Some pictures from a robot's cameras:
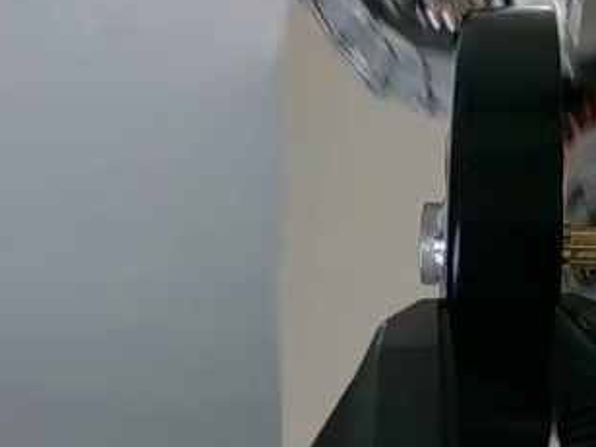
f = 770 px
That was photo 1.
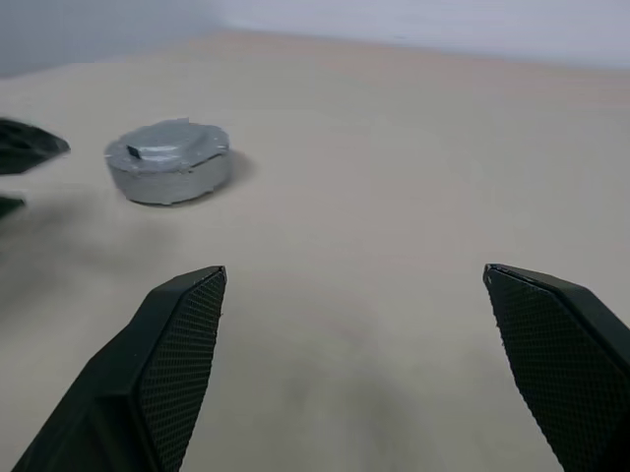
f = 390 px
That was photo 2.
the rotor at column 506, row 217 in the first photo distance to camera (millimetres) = 87
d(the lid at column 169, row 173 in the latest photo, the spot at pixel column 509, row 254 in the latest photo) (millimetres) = 212
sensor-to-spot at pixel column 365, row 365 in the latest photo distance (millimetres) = 159
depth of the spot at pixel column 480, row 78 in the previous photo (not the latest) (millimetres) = 95
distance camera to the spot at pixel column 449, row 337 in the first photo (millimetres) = 80
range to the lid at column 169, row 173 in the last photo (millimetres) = 255
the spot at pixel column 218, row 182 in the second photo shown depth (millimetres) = 283
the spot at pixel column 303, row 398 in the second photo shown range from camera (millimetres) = 148
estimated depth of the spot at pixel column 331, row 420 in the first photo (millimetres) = 75
